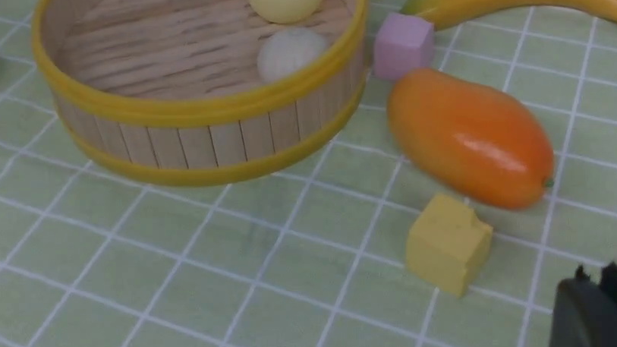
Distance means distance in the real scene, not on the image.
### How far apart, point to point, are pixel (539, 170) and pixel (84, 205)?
roughly 27.3cm

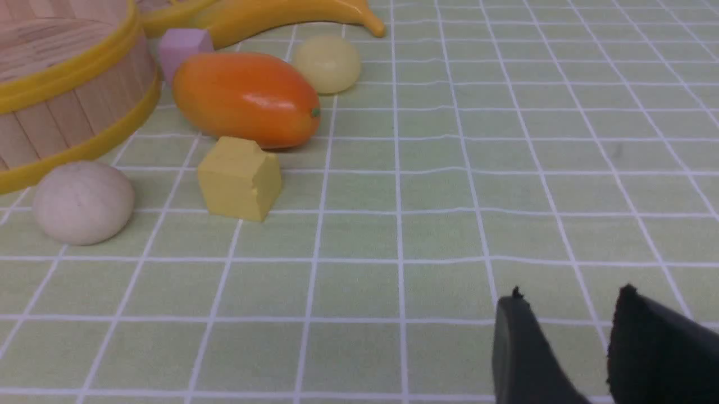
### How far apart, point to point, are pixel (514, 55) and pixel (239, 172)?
roughly 29.1cm

